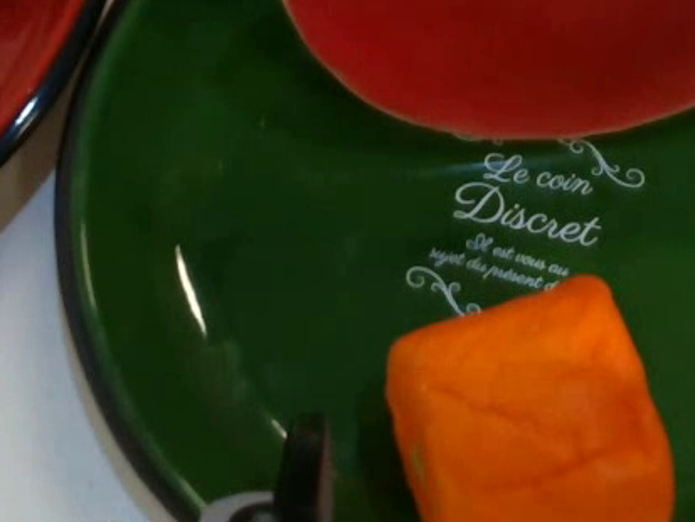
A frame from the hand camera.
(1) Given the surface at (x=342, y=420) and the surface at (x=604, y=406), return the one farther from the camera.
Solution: The surface at (x=342, y=420).
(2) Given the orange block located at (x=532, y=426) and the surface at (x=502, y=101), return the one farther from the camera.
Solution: The surface at (x=502, y=101).
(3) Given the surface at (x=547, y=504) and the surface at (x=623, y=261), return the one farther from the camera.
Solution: The surface at (x=623, y=261).
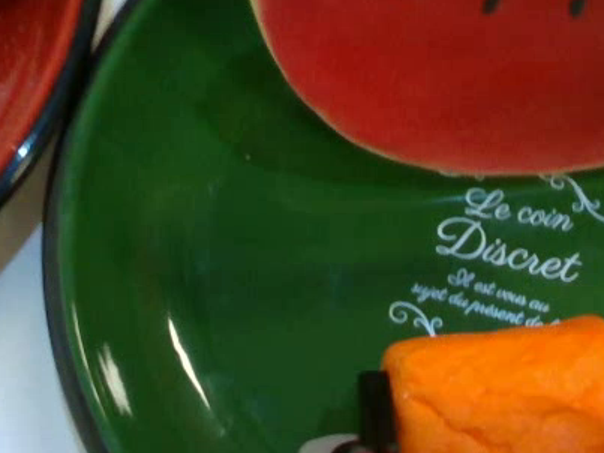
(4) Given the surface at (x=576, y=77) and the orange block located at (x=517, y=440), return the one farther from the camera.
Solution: The surface at (x=576, y=77).
